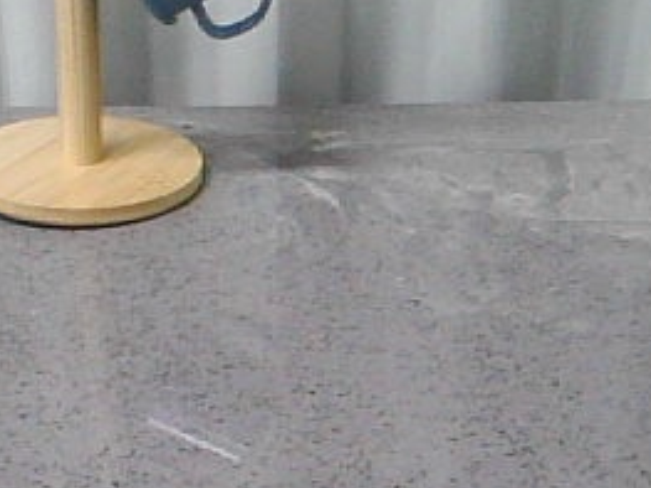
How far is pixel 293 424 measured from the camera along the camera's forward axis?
0.424 m

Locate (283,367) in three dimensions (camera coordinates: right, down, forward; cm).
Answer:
(-1.6, 4.7, 46.1)

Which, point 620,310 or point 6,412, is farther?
point 620,310

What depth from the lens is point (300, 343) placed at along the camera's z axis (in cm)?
47.9

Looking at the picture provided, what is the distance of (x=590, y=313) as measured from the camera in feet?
1.670

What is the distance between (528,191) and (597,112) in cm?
14.4

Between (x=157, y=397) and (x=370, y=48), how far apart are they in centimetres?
38.7

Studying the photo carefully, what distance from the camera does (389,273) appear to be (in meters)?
0.539

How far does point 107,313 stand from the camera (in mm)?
496

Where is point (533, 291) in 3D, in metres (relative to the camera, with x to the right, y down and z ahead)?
(0.089, 0.021, 0.527)

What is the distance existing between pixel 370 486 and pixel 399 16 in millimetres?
431

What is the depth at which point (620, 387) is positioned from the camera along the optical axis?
1.491 ft

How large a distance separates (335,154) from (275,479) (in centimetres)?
31.0

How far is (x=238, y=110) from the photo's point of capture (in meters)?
0.743

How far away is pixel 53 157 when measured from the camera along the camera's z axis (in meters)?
0.617

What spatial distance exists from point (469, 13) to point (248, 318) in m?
0.339

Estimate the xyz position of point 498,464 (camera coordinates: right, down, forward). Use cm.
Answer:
(5.8, 7.4, 40.6)

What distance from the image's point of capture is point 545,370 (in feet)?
1.524

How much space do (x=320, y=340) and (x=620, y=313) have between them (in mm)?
128
